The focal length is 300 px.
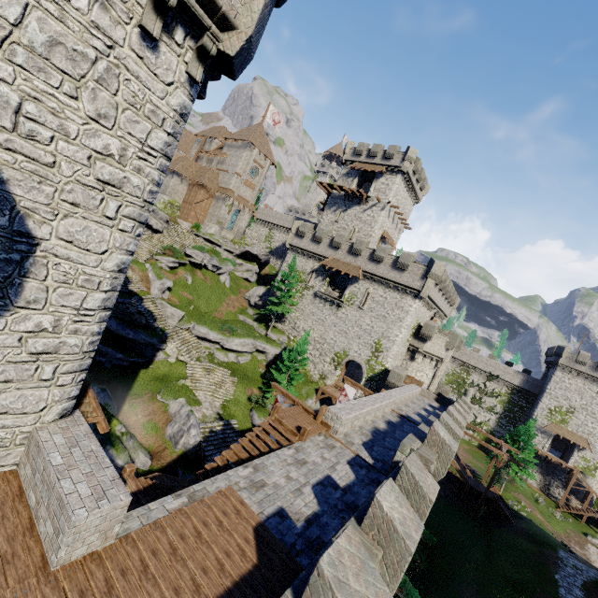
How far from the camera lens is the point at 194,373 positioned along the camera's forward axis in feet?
93.0

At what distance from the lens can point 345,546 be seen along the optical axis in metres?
5.55

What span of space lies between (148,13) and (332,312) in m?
34.1

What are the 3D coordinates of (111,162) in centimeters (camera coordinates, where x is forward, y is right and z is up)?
(570, -357, 261)

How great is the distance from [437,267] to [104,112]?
31974 millimetres

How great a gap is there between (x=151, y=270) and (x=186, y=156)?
2545cm

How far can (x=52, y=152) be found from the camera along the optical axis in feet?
16.5

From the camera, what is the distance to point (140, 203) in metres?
6.39

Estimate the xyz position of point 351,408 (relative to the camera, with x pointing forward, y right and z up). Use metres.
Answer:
(15.84, 2.80, -5.81)

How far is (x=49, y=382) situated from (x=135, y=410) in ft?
64.8

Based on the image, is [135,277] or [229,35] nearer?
[229,35]

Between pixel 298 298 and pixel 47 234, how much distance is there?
35989 millimetres

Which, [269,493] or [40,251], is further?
[269,493]

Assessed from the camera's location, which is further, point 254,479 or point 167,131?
point 254,479

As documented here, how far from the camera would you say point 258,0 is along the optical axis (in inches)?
242

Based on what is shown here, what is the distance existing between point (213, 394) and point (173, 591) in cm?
2322

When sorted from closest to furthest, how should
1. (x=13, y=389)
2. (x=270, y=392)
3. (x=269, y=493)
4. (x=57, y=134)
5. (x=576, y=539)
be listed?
(x=57, y=134) → (x=13, y=389) → (x=269, y=493) → (x=270, y=392) → (x=576, y=539)

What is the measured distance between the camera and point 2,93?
4.39 m

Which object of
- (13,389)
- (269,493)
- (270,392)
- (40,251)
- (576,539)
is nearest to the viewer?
(40,251)

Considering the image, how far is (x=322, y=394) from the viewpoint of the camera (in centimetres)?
3594

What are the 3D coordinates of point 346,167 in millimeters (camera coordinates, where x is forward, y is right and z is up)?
(47000, 7417, 20636)

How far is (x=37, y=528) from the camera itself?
217 inches

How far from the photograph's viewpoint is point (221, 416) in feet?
85.9
